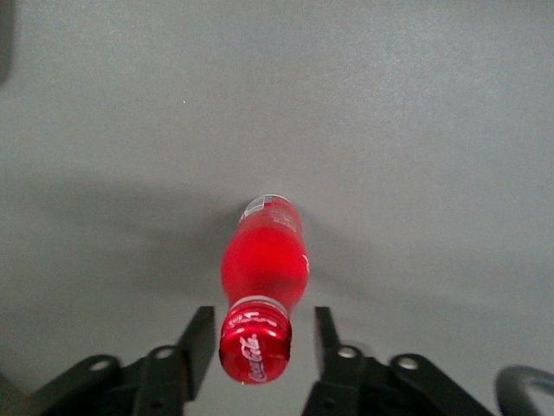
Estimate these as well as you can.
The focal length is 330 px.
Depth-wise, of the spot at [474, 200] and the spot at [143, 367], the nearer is the spot at [143, 367].
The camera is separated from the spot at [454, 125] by 277 millimeters.
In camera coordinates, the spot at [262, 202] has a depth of 266 millimeters.
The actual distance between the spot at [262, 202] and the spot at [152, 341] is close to 181 millimeters.
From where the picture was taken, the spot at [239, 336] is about 122 millimeters away.
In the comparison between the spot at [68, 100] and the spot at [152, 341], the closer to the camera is the spot at [68, 100].
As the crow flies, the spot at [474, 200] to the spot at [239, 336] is 258 millimeters.
